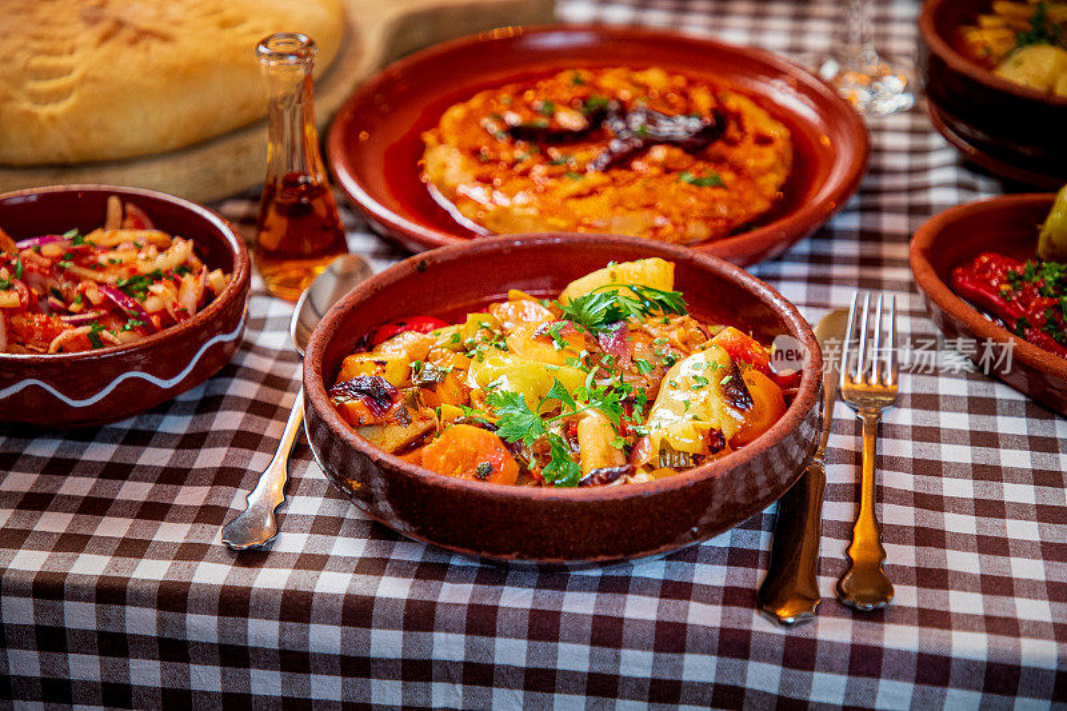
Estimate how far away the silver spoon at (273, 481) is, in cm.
79.3
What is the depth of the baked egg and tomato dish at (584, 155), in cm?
97.8
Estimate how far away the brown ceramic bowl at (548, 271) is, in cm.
69.8
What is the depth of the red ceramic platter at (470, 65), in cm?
102.8
